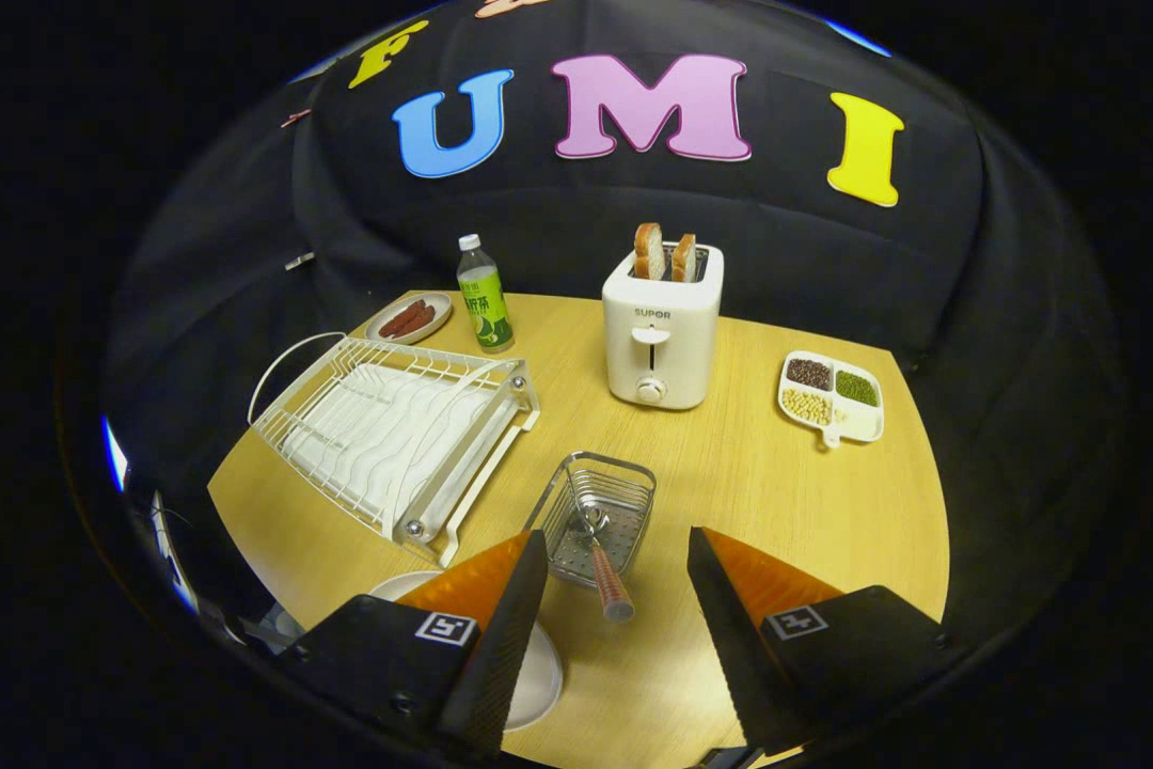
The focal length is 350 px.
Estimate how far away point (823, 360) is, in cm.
43.8
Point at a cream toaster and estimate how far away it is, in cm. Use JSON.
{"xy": [660, 311], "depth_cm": 31.0}
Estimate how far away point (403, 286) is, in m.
0.789
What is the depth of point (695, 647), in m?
0.196
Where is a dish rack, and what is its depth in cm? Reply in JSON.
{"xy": [394, 423], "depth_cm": 39.1}
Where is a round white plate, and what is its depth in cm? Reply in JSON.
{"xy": [404, 583], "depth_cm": 21.4}
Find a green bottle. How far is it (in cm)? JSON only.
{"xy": [479, 281], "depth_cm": 41.5}
